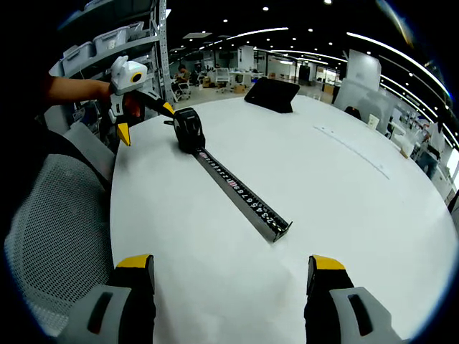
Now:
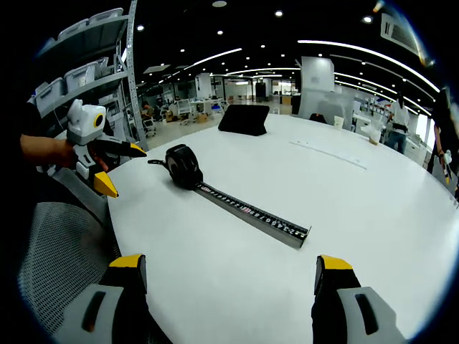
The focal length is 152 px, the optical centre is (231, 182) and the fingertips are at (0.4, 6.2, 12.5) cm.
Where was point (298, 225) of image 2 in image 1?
[280, 216]
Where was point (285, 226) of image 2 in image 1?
[265, 211]
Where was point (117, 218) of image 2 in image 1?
[120, 170]
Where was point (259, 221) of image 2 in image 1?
[240, 199]
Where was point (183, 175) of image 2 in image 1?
[184, 138]
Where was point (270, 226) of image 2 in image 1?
[249, 207]
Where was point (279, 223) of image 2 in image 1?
[259, 207]
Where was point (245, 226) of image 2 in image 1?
[227, 201]
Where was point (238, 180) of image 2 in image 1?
[240, 153]
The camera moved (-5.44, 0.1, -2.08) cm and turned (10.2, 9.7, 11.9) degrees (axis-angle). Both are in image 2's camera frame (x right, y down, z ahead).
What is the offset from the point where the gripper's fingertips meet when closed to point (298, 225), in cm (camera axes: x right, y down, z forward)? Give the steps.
Match in image 1: (280, 216)
Lens distortion: too large to triangulate
Estimated depth ≈ 19.2 cm
Right of the camera ≈ 9.3 cm
Down from the camera ≈ 6.1 cm
Offset = (right, down, depth) - fingertips = (9.3, 6.1, 19.2) - (0.4, 6.2, 12.5) = (8.9, -0.1, 6.7) cm
Would the fingertips close on that exact spot? no
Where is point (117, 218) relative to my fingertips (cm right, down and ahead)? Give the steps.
Match in image 1: (120, 170)
Lens distortion: too large to triangulate
Estimated depth ≈ 24.1 cm
Right of the camera ≈ -23.3 cm
Down from the camera ≈ 7.4 cm
Offset = (right, down, depth) - fingertips = (-23.3, 7.4, 24.1) - (0.4, 6.2, 12.5) = (-23.7, 1.2, 11.6) cm
Would the fingertips close on that exact spot? no
